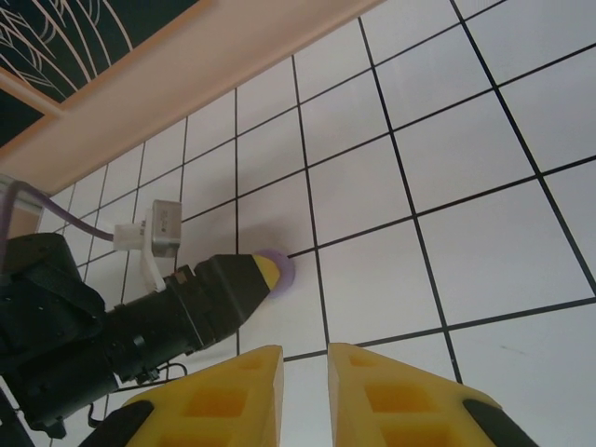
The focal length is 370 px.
Input: How far away does the spot at (x=482, y=122) sit from the point where this was shot?
Output: It's about 328 mm away.
Input: distance camera the spot at (x=250, y=16)
Output: About 493 mm from the camera.
Input: Which would the camera see as farther away: the spot at (x=492, y=392) or the spot at (x=398, y=25)?
Output: My answer is the spot at (x=398, y=25).
Input: Which has the larger distance to the camera, the spot at (x=556, y=223) or the spot at (x=213, y=388)?
Output: The spot at (x=556, y=223) is the more distant one.
Input: How far from the camera would you say the spot at (x=232, y=212) is?
Output: Depth: 451 mm.
Input: Quick check: how far is the spot at (x=556, y=223) from the spot at (x=492, y=392)?
Output: Roughly 130 mm.
Input: If you measured straight from the spot at (x=398, y=25) to the spot at (x=482, y=122) with a ruler, what would you get?
Output: About 180 mm, straight-line.
